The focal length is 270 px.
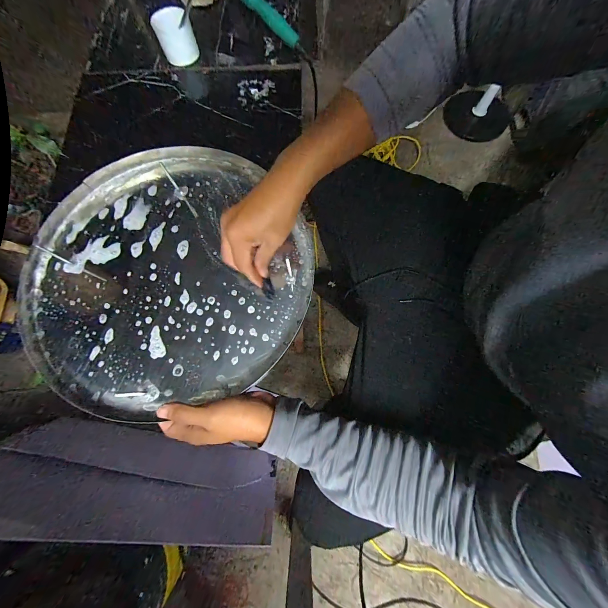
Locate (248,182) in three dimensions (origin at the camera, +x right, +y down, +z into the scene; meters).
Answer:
(-0.091, -0.197, 0.433)

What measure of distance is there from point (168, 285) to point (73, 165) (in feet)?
3.600

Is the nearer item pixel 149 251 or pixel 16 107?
pixel 149 251

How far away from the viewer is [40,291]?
0.384m

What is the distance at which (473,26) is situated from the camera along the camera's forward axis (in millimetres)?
235

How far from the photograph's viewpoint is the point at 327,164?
305mm

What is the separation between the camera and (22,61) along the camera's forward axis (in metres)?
0.851

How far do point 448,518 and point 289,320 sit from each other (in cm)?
27.6

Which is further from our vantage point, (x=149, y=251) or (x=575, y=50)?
(x=149, y=251)

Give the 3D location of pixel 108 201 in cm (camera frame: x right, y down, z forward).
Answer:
(-31.0, -16.2, 42.3)

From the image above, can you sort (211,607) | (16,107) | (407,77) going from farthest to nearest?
(16,107), (211,607), (407,77)

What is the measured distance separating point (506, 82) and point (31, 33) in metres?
1.314

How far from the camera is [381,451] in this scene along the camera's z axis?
30.8 centimetres

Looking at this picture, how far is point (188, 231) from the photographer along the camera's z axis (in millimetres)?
411

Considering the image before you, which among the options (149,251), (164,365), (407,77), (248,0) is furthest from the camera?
(248,0)

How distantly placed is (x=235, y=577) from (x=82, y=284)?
902 mm

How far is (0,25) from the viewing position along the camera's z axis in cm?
77.4

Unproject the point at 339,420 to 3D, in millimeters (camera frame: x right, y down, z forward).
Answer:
(44, 144, 330)

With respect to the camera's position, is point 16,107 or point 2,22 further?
point 16,107

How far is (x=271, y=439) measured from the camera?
0.306 m

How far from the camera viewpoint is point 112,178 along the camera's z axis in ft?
1.403

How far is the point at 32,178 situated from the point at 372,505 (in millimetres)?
1425

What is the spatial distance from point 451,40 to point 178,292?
0.414m
